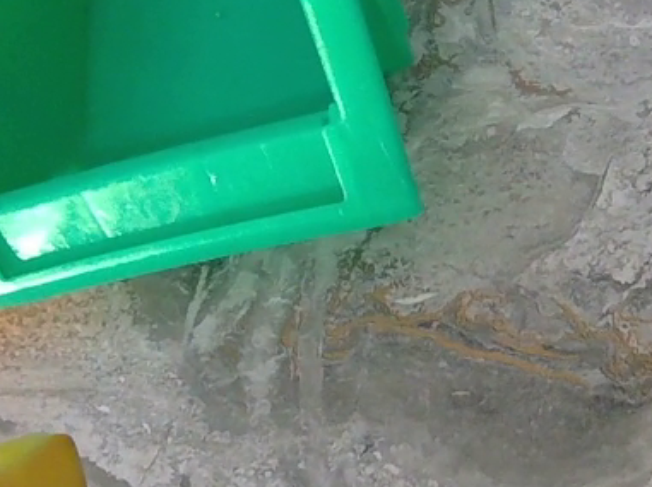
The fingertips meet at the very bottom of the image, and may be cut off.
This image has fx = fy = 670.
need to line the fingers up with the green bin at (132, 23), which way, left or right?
Easy: left.
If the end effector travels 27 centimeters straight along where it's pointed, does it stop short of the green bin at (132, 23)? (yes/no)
no
